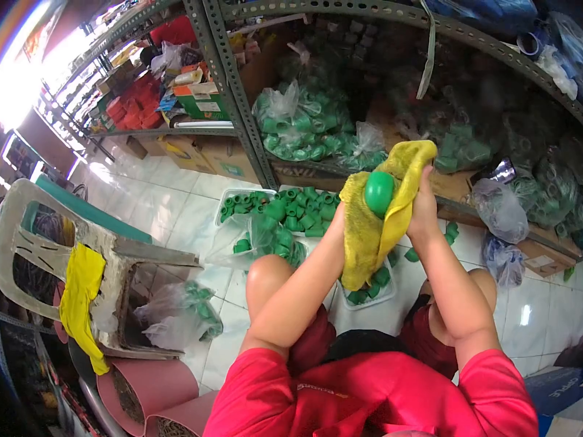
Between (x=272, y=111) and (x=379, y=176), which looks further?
(x=272, y=111)

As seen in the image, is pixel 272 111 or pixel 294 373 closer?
pixel 294 373

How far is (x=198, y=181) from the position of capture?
1.137 m

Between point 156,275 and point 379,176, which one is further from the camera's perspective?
point 156,275

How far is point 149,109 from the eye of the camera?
772mm

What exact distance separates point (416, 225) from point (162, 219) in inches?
48.00

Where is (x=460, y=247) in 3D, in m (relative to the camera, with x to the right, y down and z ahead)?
(0.713, 0.122, 0.752)

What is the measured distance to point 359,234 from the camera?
13.04 inches

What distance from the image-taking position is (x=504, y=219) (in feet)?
1.374

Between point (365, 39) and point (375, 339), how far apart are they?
3.238ft

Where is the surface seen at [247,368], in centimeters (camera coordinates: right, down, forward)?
(-6.0, 18.6, 23.1)

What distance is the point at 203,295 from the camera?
836mm

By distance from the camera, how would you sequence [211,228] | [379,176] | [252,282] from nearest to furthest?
[379,176], [252,282], [211,228]

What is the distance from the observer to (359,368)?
0.279 meters

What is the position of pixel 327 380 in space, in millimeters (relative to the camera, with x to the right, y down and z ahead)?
(49, 255, 281)

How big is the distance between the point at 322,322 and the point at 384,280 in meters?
0.372

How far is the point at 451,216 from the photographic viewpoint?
2.607 ft

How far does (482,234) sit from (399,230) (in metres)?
0.837

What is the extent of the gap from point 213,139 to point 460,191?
3.209ft

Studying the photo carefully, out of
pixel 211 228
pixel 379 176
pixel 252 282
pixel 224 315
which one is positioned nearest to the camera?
pixel 379 176

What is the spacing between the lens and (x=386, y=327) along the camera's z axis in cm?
71.0

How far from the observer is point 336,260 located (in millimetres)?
337

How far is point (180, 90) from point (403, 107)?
0.773 meters
